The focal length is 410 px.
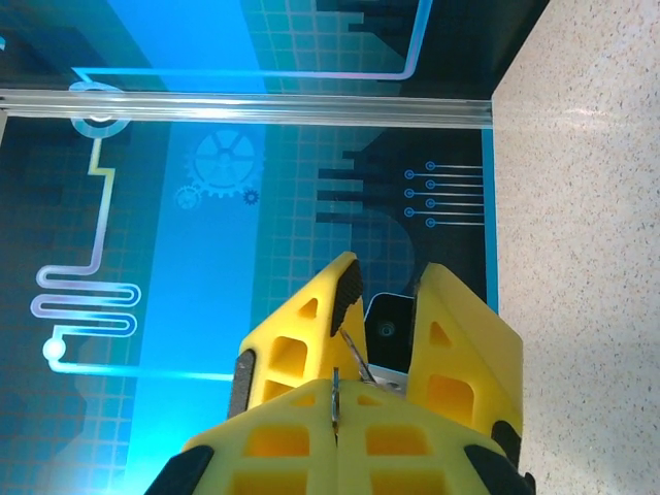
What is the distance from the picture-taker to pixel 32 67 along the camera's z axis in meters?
0.722

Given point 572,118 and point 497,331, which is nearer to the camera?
point 497,331

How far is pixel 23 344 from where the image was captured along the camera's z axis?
720mm

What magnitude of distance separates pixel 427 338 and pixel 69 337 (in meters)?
0.808

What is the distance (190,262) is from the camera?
2.425ft

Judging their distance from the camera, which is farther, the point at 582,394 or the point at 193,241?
the point at 193,241

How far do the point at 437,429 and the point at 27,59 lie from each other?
35.96 inches

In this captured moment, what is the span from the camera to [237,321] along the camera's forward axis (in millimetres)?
714

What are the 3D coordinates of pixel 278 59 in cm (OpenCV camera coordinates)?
(-8.8, -32.1, 67.0)

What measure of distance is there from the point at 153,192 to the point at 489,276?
0.638 metres

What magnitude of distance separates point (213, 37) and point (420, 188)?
0.429 m

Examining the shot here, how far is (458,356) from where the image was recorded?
9.1 centimetres

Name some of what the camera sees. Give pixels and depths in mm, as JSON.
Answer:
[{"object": "padlock", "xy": [390, 332], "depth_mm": 199}, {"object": "key", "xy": [336, 404], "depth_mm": 77}]

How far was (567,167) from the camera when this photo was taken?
0.436m

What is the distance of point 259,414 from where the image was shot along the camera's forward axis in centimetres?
7.4

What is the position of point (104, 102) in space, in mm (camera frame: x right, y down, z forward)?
(-448, -295, 790)

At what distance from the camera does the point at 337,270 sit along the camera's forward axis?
110 mm

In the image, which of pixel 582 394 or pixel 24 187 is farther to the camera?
pixel 24 187
